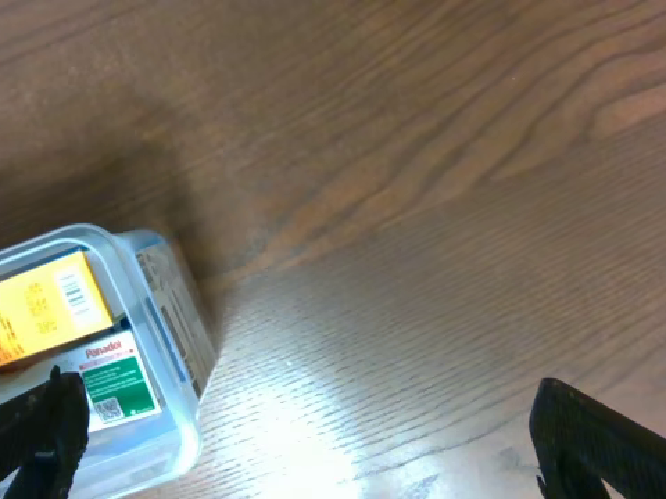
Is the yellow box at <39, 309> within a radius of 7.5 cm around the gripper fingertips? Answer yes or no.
no

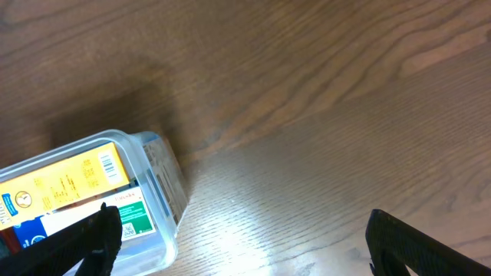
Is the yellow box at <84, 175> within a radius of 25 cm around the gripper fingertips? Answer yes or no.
yes

